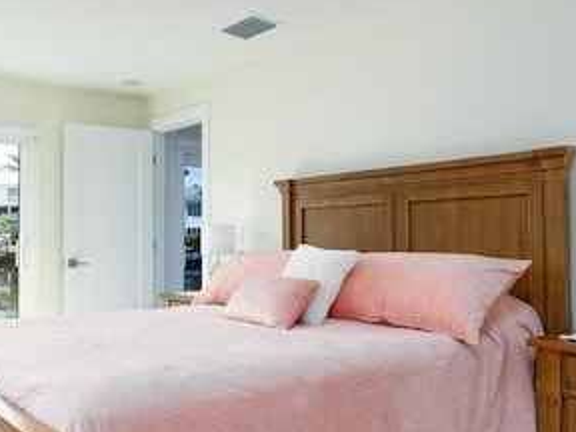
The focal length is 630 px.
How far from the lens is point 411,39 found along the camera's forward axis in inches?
137

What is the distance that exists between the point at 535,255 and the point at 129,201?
132 inches

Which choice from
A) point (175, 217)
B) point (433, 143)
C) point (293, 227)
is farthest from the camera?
point (175, 217)

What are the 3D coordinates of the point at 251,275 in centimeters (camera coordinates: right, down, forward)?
(-20, 31, 326)

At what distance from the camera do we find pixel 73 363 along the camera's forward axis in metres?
1.77

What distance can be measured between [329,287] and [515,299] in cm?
80

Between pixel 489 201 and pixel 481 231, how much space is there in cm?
14

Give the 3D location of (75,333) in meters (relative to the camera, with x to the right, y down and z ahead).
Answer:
(-0.80, 0.44, 2.26)

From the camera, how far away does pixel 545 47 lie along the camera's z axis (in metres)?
2.96

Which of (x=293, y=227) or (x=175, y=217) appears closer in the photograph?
(x=293, y=227)

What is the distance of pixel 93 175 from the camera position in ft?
16.4

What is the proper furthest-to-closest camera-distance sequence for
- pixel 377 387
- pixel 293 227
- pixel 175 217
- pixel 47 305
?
pixel 175 217 → pixel 47 305 → pixel 293 227 → pixel 377 387

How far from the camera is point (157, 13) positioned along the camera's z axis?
11.2 ft

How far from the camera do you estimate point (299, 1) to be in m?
3.35

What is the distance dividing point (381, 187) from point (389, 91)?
557 millimetres

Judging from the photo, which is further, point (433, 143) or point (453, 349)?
point (433, 143)

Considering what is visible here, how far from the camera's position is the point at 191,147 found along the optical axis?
6.07m

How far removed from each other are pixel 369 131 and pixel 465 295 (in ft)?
4.84

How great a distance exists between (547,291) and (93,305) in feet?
11.3

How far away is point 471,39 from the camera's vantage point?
3.22 meters

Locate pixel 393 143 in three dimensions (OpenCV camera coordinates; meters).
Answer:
(0.56, -0.40, 3.55)

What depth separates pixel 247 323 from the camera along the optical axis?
2.61 meters

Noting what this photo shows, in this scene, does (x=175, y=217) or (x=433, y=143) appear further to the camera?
(x=175, y=217)
